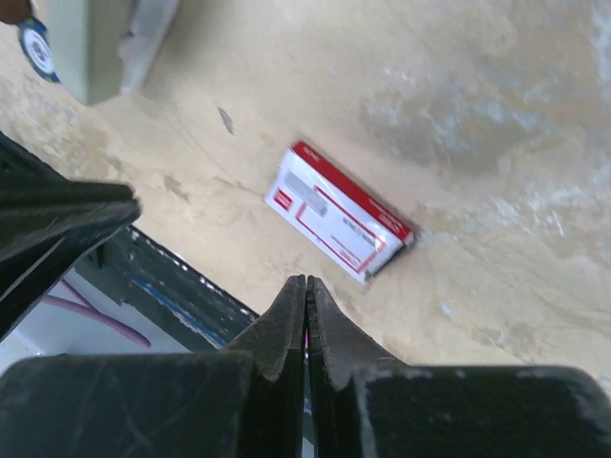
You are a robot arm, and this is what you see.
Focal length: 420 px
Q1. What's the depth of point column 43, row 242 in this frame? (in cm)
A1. 14.1 centimetres

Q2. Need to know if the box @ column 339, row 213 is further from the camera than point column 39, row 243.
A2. yep

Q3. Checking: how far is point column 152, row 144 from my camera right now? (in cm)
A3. 26.4 centimetres

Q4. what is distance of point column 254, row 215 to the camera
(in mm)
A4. 248 millimetres

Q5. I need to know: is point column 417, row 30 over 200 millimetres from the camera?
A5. nope

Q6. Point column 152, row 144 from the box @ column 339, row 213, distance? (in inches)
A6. 5.5 inches

